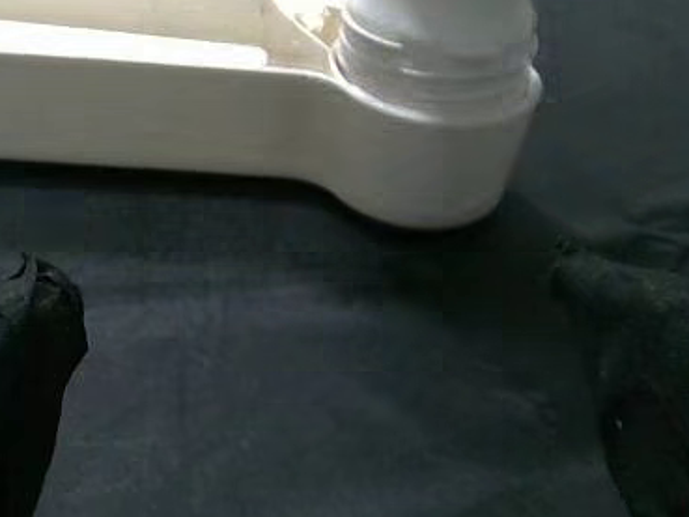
pixel <135, 101> range from camera = 19.7 cm.
pixel <135, 101> ↔ the socket @ <441, 129> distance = 8.1 cm.
pixel <346, 510> depth (from camera) = 15.3 cm.
